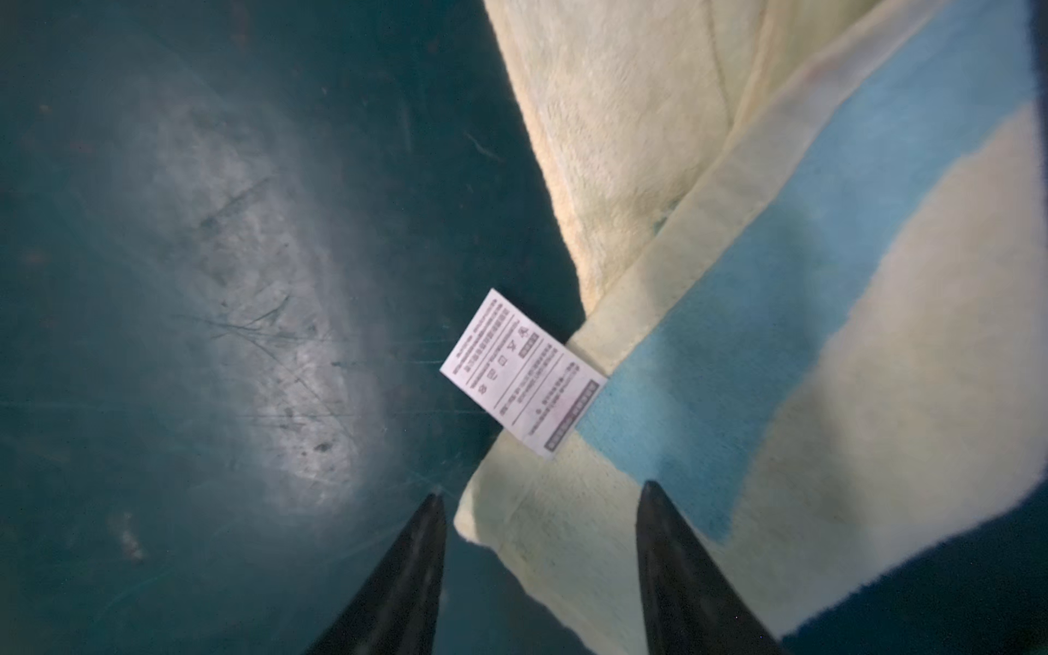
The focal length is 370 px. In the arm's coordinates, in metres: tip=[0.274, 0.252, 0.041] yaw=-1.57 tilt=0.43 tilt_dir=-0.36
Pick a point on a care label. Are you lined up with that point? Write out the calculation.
Care label: at (522, 371)
Where the gripper would land: (509, 467)
Offset right in the picture: about 0.004 m
Offset up in the picture: about 0.030 m
Picture right, in the arm's axes = (cos(yaw), sin(yaw)) = (cos(-1.57), sin(-1.57)) = (0.001, -1.000)
Picture up, in the arm's axes = (-sin(yaw), cos(yaw)) = (1.000, 0.001)
Move = offset right * picture right + offset up * picture up = 0.004 * (0.001, -1.000) + 0.030 * (1.000, 0.001) = (0.030, -0.004) m
Goal = tip + move = (0.274, 0.252) + (0.030, -0.004) = (0.304, 0.248) m
Length of the move = sqrt(0.030^2 + (-0.004)^2) = 0.030 m
Lined up (within 0.02 m)? 0.030 >= 0.02, so no
